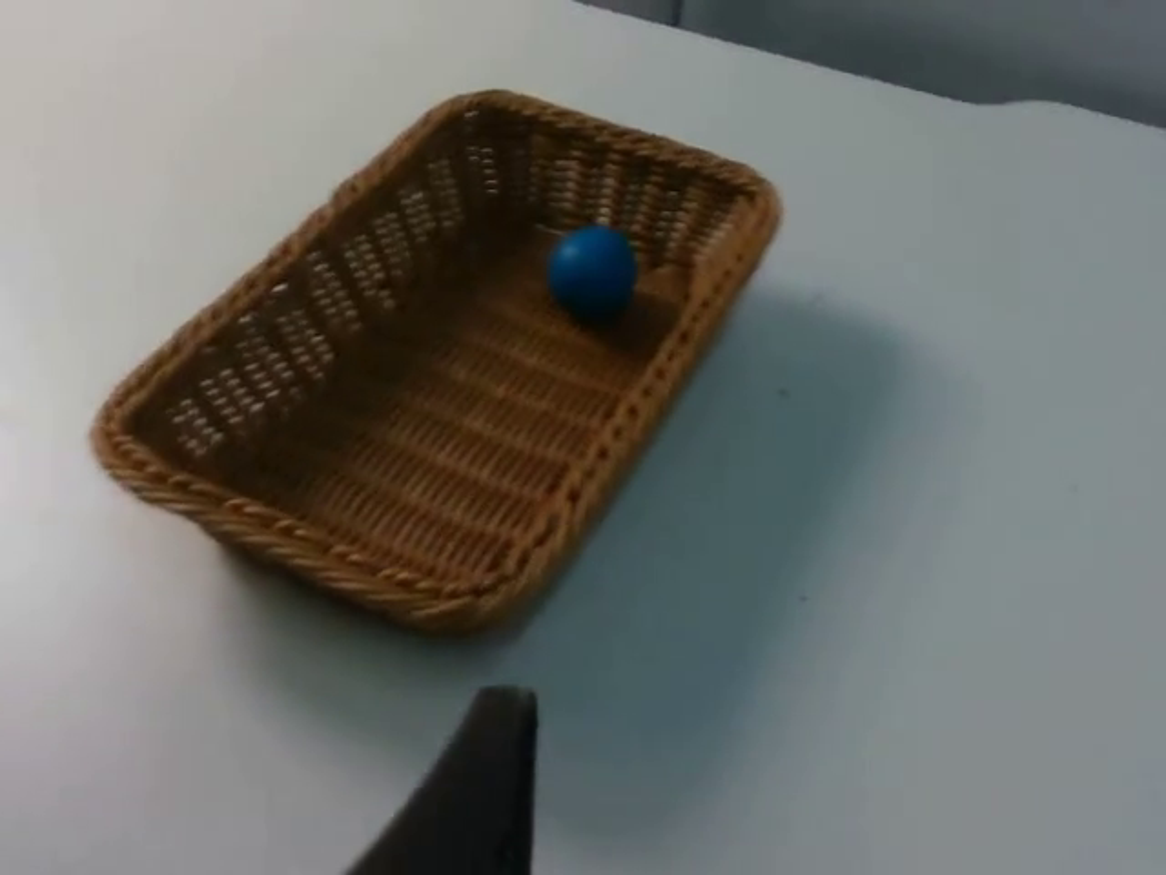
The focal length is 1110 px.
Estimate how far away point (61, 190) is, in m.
0.640
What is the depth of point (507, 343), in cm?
55.8
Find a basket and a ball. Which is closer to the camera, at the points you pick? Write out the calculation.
Basket: at (294, 553), depth ≈ 40.0 cm
Ball: at (593, 272), depth ≈ 54.1 cm
Compare the depths: 40.0 < 54.1
Closer to the camera: basket
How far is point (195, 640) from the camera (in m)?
0.447
